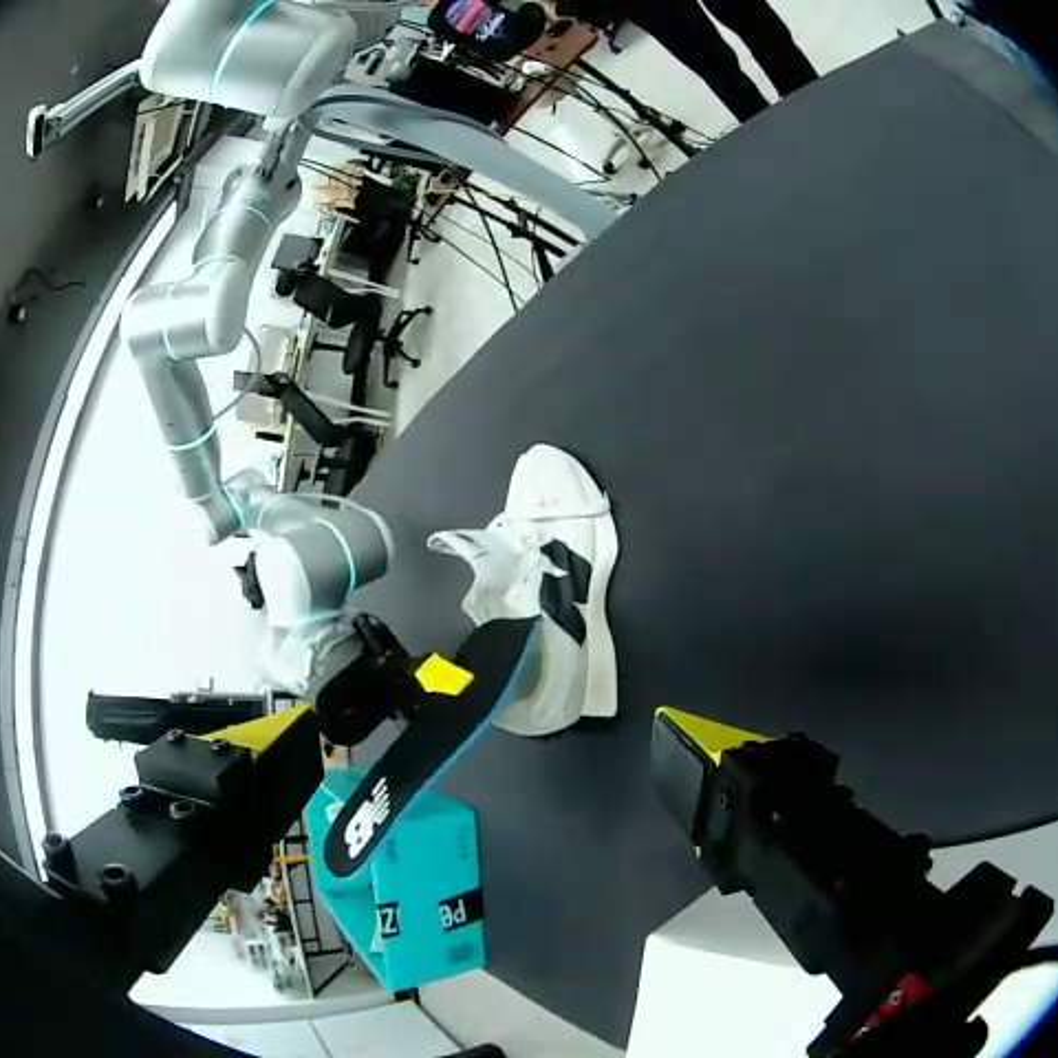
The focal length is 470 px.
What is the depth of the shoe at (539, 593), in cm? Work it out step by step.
Physical span ≈ 13.9 cm
Opposite edges: (472, 619), (611, 567)
Span in pixels = √((611 − 472)² + (619 − 567)²) = 148 px
Distance from the camera = focal length × physical span ÷ span in pixels = 470 × 13.9 ÷ 148 = 44.1 cm
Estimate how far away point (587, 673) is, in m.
0.408
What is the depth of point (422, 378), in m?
2.930
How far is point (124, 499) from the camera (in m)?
2.644
